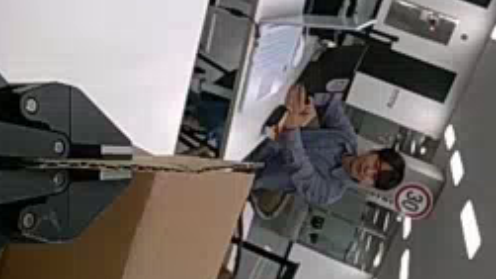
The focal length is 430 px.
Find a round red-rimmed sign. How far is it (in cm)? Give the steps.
Location: (413, 198)
Endpoints: (396, 200), (431, 200)
Span in pixels = 431 − 396 = 35 px
Real span ≈ 40.4 cm
Distance = focal length × real span ÷ span in pixels = 430 × 40.4 ÷ 35 = 496.3 cm
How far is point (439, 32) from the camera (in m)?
9.780
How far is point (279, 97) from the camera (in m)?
1.485
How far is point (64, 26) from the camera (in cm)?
32.3
